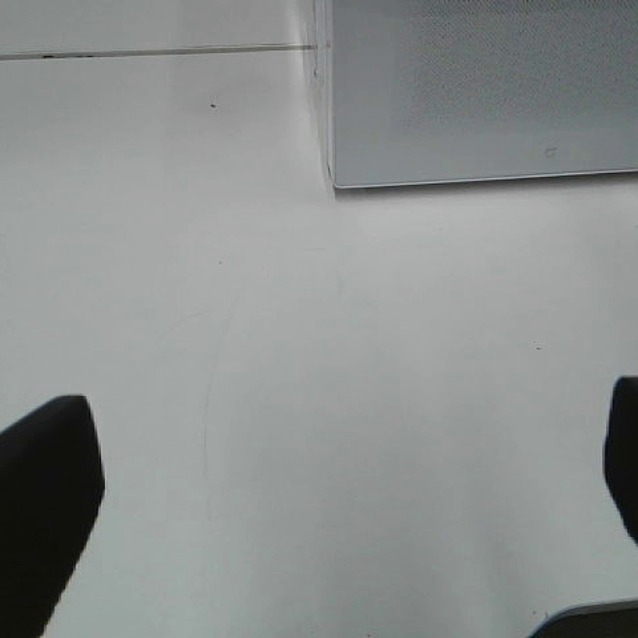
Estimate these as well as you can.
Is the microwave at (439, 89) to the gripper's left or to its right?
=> Right.
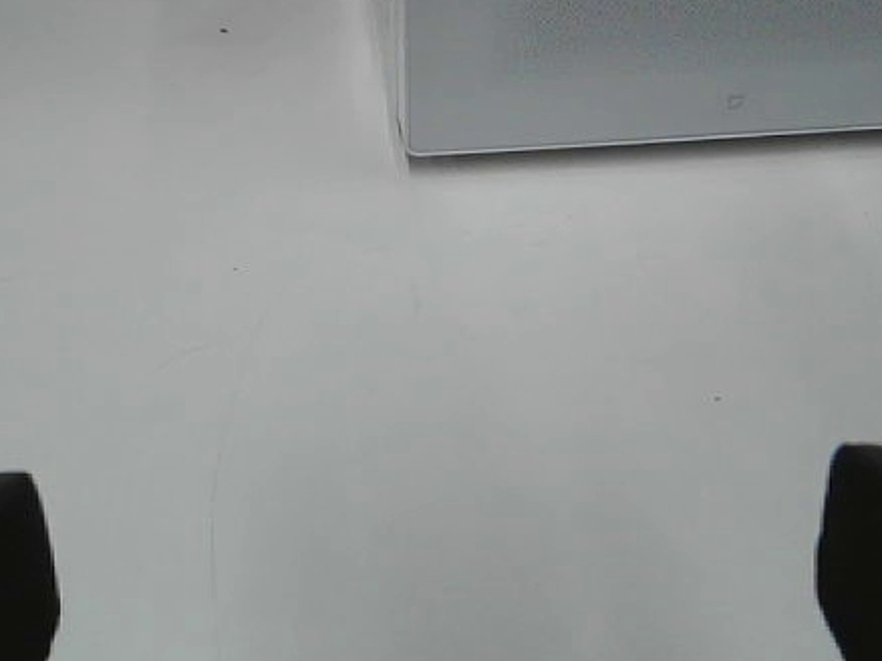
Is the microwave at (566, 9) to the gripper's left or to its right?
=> Right.
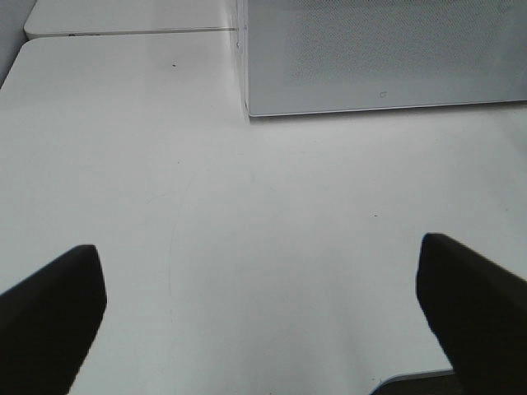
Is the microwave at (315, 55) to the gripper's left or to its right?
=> Right.
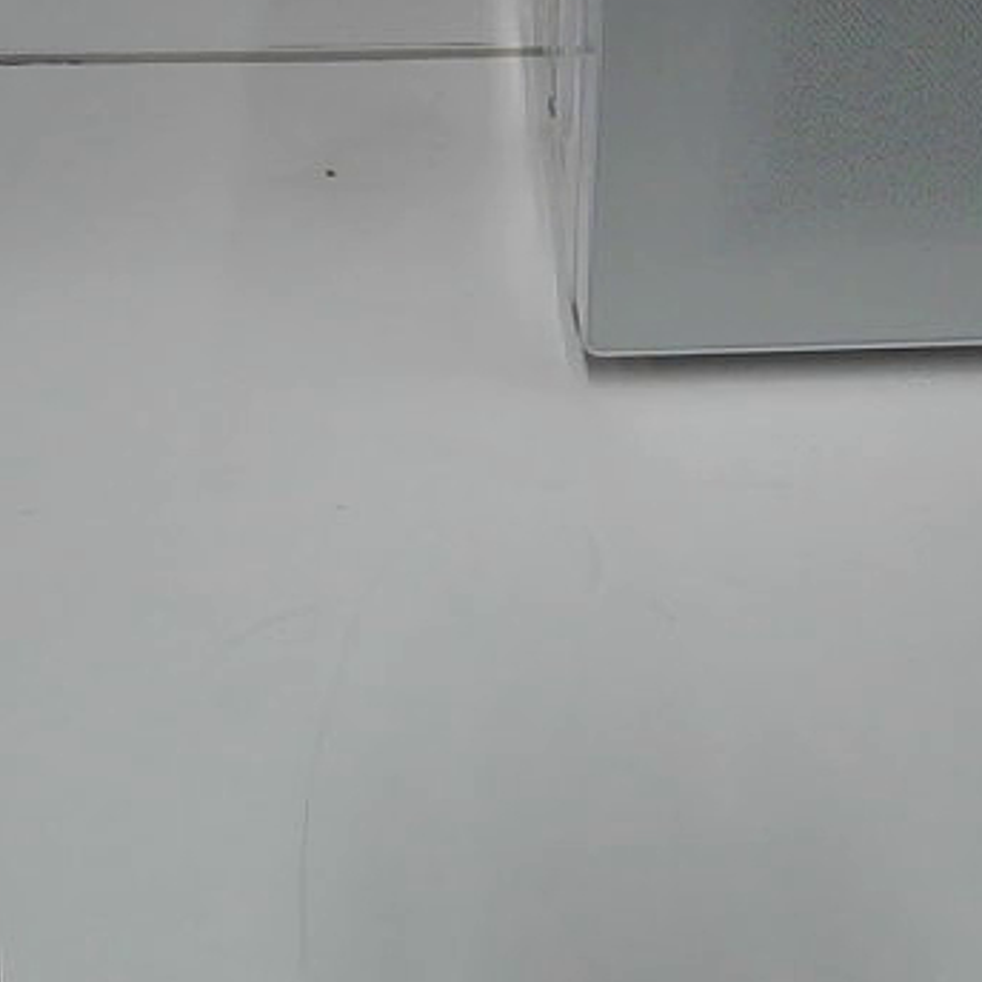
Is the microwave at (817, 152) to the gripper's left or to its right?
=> Right.
